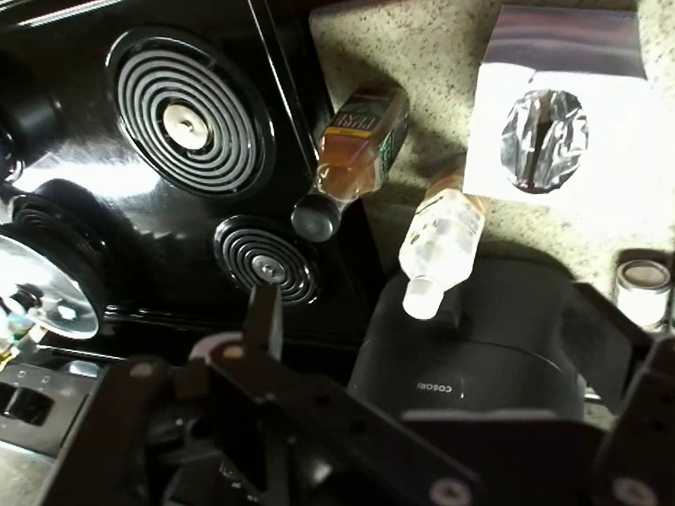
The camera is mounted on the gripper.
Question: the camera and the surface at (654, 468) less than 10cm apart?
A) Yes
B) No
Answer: A)

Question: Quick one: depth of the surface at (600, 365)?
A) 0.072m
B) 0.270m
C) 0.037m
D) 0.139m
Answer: D)

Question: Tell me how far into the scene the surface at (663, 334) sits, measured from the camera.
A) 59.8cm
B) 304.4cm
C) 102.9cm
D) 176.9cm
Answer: A)

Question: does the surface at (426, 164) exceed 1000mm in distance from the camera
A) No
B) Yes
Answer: A)

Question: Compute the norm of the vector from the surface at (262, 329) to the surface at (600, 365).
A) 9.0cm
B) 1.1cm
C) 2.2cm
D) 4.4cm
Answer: A)

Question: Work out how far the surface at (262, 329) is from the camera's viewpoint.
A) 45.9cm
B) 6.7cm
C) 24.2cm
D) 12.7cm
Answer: D)

